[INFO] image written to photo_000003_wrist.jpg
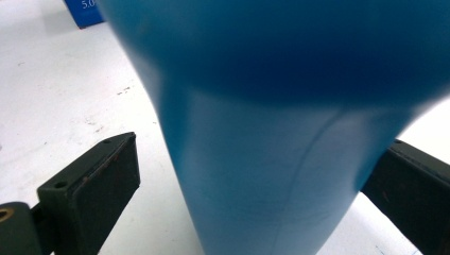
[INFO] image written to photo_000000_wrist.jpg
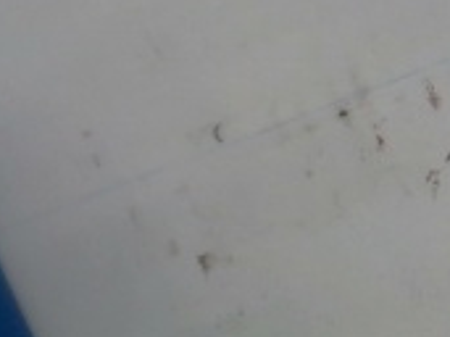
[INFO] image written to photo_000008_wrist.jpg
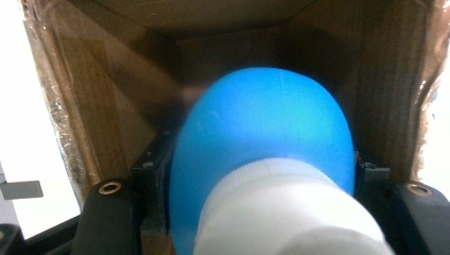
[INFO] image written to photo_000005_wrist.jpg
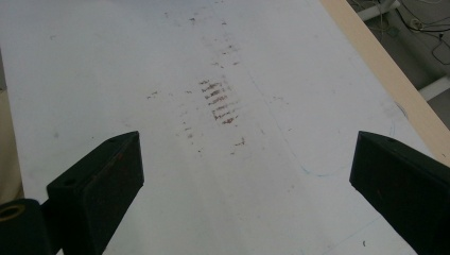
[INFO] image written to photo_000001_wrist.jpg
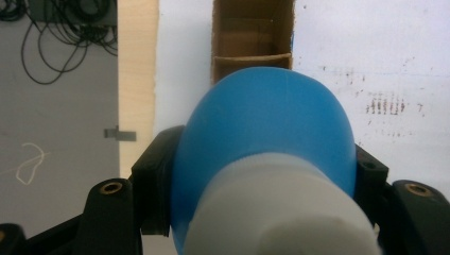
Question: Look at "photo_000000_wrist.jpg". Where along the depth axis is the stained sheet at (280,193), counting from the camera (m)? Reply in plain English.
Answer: It's about 0.223 m away.

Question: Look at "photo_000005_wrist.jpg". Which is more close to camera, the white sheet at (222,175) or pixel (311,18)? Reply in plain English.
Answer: The closer one is the white sheet at (222,175).

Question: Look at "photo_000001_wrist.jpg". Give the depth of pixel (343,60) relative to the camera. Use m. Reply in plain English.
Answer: Depth: 0.436 m.

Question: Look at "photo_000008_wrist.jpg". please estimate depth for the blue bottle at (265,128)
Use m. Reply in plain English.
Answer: About 0.065 m.

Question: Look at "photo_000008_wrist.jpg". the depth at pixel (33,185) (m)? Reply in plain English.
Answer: Looks like 0.263 m.

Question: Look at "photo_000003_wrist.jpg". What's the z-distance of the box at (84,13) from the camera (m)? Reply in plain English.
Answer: The box at (84,13) sits about 0.344 m away.

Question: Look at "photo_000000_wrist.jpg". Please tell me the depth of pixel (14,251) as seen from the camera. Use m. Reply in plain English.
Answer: Roughly 0.226 m.

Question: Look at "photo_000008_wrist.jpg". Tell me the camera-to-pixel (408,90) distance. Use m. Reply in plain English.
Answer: 0.066 m or so.

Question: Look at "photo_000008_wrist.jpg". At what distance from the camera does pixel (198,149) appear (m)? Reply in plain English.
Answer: Looks like 0.068 m.

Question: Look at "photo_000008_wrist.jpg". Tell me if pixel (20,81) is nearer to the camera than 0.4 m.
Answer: Yes

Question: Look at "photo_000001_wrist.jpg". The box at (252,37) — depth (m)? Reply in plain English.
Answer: Estimated at 0.434 m.

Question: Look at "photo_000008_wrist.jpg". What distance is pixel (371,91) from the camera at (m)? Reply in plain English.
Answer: 0.081 m.

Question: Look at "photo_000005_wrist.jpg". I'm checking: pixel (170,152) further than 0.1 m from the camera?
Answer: Yes

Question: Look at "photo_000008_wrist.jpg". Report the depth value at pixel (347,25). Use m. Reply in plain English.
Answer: Roughly 0.093 m from the viewpoint.

